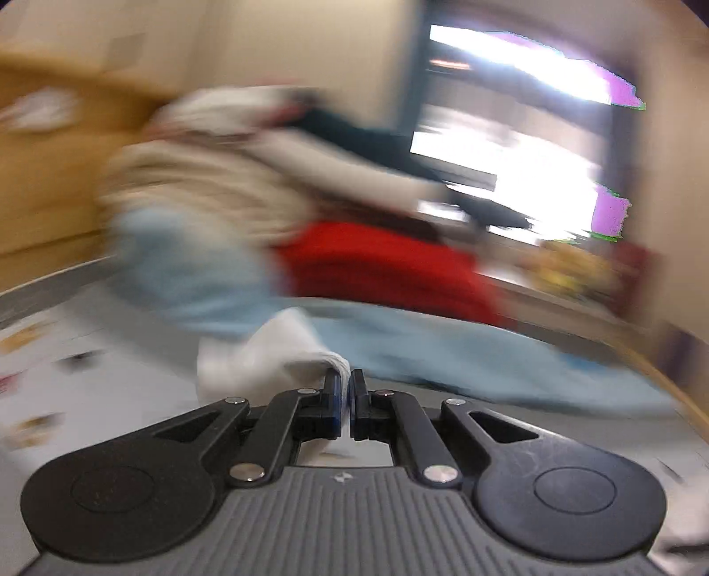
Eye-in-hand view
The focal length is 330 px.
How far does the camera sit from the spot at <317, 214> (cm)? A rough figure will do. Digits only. 75
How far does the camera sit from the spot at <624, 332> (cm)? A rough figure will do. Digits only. 125
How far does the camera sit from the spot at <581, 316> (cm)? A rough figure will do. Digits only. 125
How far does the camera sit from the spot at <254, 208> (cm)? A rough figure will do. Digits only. 69
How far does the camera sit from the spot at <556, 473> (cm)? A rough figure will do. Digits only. 6
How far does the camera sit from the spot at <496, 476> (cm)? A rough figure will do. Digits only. 6
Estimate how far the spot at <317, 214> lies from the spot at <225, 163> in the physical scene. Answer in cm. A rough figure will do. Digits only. 25
